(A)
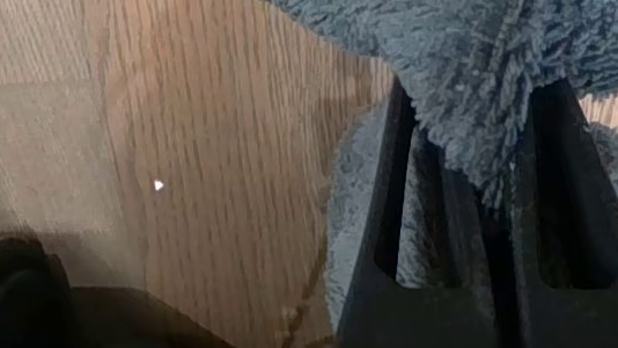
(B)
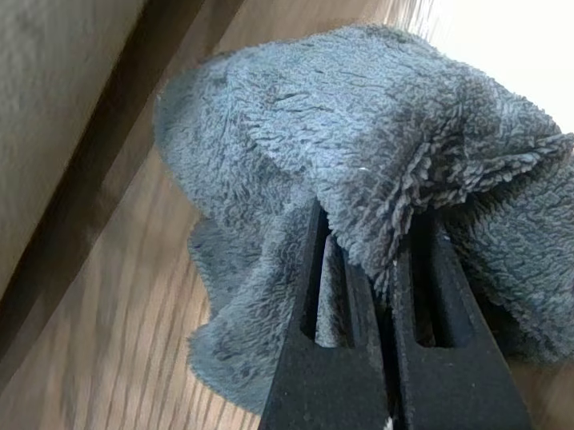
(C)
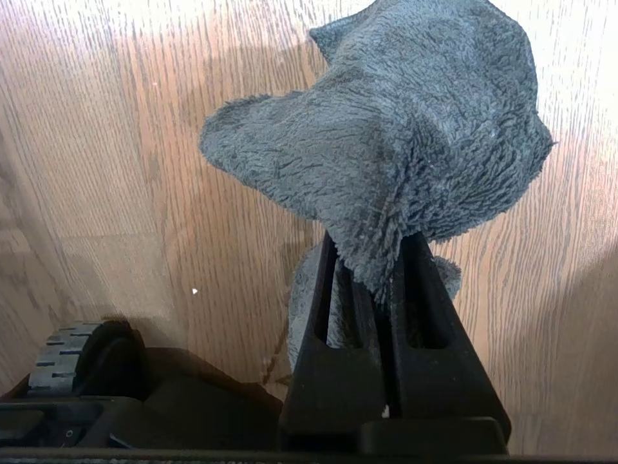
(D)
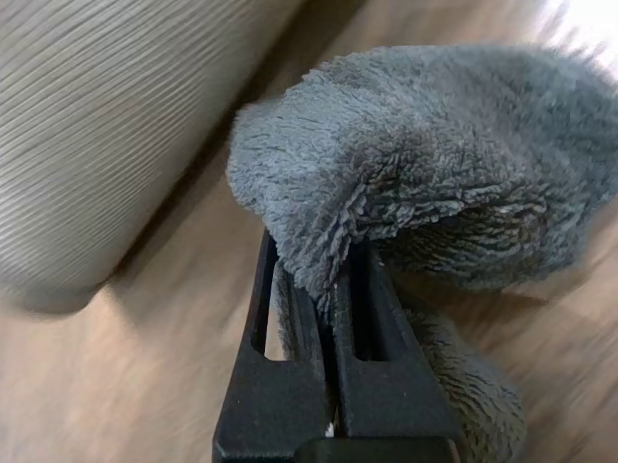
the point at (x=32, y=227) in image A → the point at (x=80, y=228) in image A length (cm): 3.6
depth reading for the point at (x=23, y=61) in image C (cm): 46.8
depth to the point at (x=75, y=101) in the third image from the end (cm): 18.1
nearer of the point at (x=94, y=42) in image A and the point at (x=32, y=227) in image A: point at (x=94, y=42) in image A
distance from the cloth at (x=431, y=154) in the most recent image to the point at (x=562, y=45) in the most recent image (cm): 8.7
